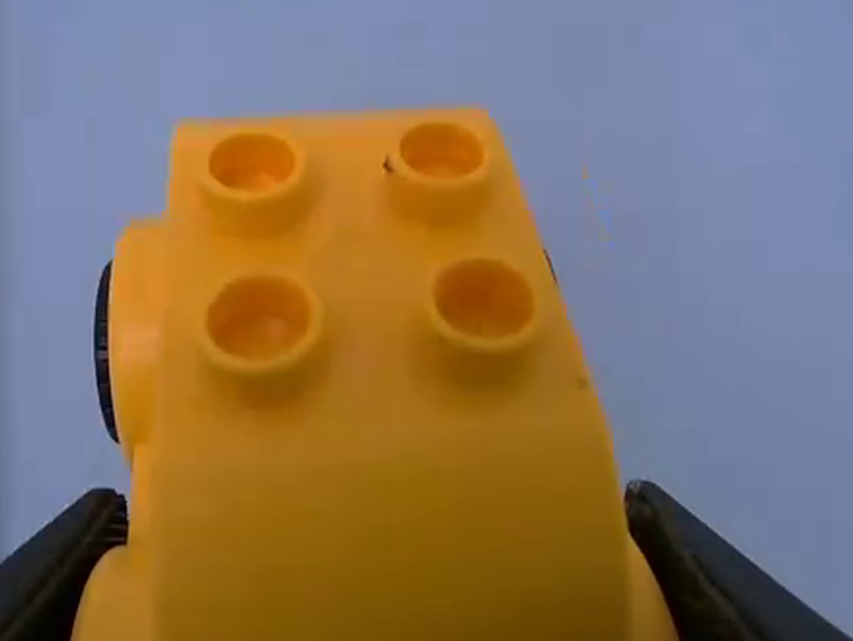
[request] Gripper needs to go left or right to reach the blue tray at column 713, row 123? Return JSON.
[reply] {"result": "right"}
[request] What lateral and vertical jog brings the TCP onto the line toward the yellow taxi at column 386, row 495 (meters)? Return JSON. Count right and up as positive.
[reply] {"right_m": 0.001, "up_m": 0.027}
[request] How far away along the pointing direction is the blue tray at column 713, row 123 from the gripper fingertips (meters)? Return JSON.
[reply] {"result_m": 0.150}
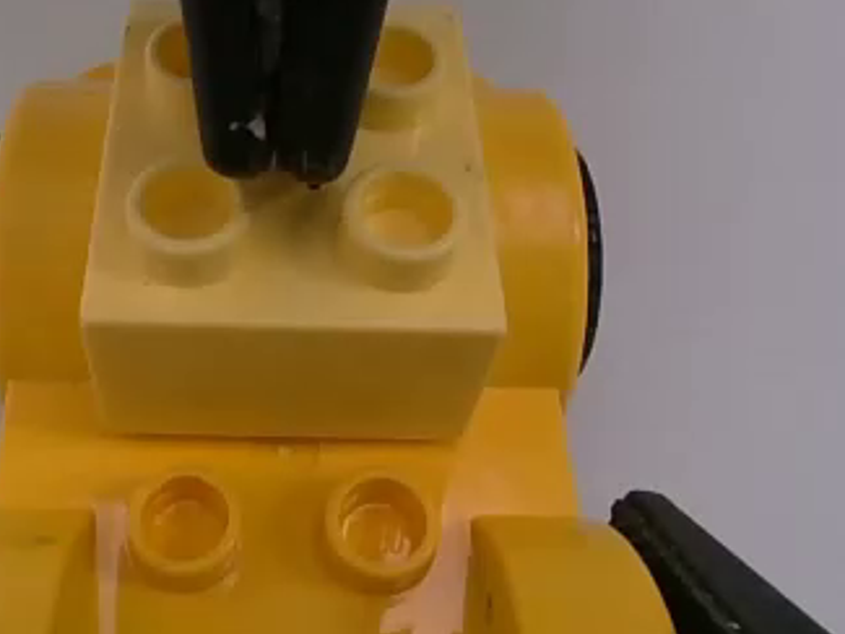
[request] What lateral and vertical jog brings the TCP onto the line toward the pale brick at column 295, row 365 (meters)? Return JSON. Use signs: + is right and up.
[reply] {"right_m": 0.001, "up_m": 0.024}
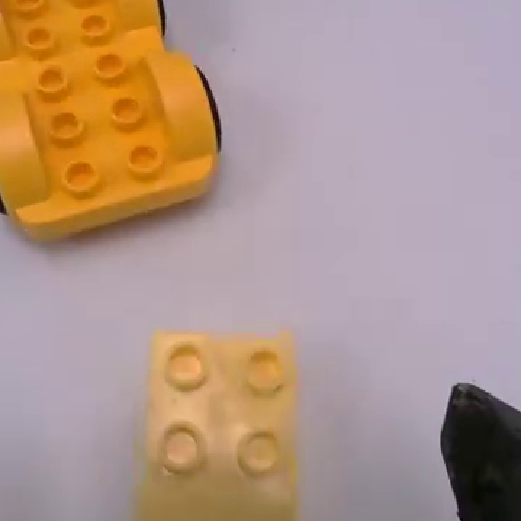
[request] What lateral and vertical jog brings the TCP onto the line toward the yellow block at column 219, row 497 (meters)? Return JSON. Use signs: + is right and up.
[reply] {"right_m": 0.005, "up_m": -0.024}
